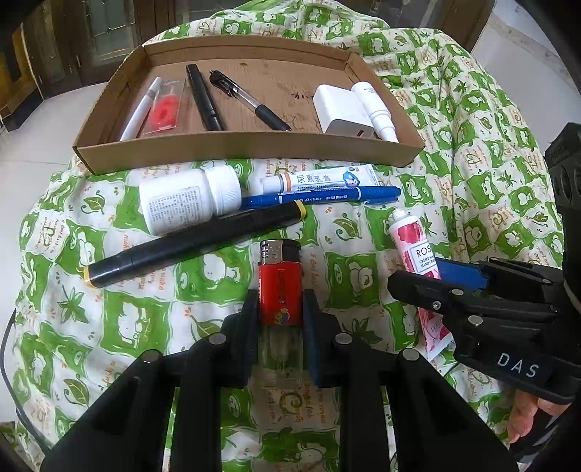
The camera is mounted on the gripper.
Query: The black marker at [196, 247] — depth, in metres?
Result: The black marker at [196, 247] sits about 0.118 m away.
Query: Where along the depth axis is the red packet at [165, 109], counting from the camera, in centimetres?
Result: Roughly 15.4 cm from the viewpoint.
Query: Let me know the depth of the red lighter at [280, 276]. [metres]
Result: Roughly 0.113 m from the viewpoint.
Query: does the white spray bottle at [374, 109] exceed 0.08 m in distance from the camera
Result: yes
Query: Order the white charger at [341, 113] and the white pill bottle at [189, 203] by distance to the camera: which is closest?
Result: Pretty sure it's the white pill bottle.
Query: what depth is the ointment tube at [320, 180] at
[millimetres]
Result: It's roughly 157 mm from the lens.
